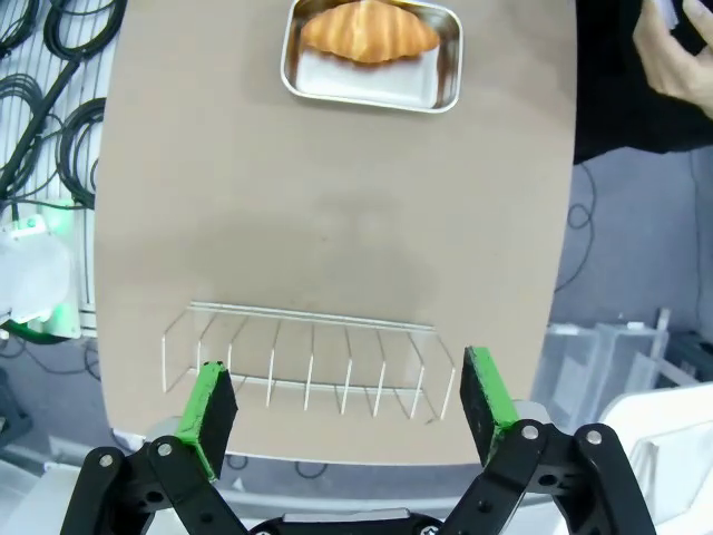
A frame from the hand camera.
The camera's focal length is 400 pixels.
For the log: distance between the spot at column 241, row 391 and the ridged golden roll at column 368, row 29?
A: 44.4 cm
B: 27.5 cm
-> A
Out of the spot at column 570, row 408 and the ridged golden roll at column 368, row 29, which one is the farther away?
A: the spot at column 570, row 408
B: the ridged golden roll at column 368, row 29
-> A
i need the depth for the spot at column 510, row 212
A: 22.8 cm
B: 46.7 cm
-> B
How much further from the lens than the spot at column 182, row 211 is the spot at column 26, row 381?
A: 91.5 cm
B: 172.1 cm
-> A
